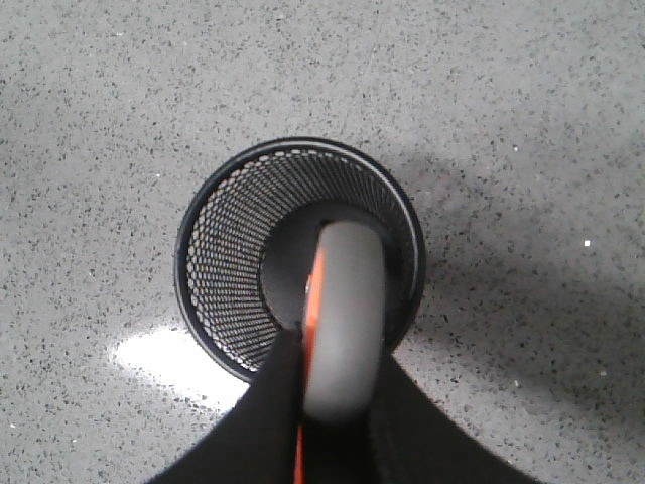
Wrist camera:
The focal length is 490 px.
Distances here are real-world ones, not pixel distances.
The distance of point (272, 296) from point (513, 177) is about 0.14 m.
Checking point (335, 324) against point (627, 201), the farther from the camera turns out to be point (627, 201).
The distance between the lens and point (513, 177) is 0.26 m.
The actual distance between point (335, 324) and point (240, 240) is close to 0.16 m.
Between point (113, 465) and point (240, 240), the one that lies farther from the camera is point (113, 465).
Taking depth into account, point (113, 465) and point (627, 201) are 0.30 m apart.
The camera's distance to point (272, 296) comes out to 0.27 m.
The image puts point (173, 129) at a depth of 0.30 m.
